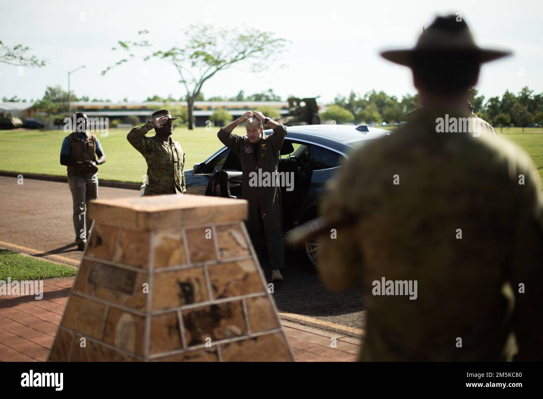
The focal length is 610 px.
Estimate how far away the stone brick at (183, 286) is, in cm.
263.3
